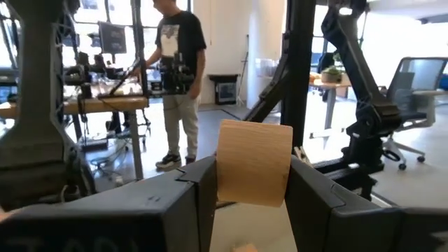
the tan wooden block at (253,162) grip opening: 31 mm.
